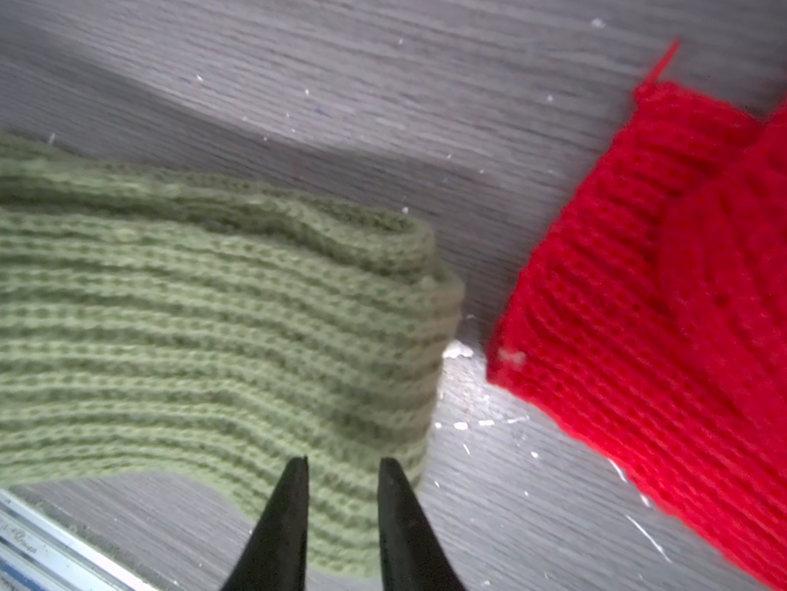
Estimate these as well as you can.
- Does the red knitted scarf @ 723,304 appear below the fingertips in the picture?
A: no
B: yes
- A
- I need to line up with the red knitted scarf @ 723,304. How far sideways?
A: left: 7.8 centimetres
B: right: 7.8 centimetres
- B
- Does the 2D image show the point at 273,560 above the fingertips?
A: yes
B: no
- B
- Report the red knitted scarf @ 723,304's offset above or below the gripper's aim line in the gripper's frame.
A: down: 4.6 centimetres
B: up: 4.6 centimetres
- B
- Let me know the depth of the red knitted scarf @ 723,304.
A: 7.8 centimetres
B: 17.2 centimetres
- A
